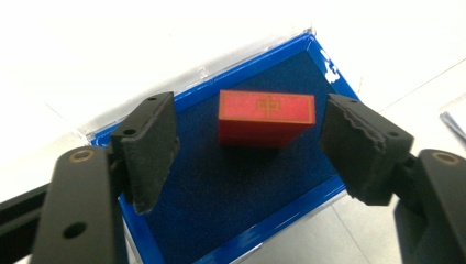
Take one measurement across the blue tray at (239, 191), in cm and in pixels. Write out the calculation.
Actual size ≈ 13.1 cm
Edges: (129, 226), (348, 85)
Apparent size = sqrt((348 - 129)^2 + (226 - 85)^2) = 260 px
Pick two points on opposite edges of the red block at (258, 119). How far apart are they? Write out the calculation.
Actual size ≈ 3.1 cm
Edges: (218, 117), (315, 122)
Apparent size = sqrt((315 - 218)^2 + (122 - 117)^2) = 97 px
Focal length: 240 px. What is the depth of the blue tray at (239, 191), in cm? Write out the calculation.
Distance from the camera = focal length * actual size / apparent size = 240 * 13.1 / 260 = 12.1 cm
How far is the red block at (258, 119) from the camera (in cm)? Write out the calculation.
Distance from the camera = focal length * actual size / apparent size = 240 * 3.1 / 97 = 7.7 cm
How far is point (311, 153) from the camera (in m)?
0.12
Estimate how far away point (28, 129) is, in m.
0.13
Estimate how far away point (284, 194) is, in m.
0.11
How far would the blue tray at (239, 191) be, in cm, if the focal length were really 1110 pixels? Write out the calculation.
Distance from the camera = focal length * actual size / apparent size = 1110 * 13.1 / 260 = 55.9 cm
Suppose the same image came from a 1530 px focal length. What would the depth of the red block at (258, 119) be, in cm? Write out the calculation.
Distance from the camera = focal length * actual size / apparent size = 1530 * 3.1 / 97 = 48.9 cm
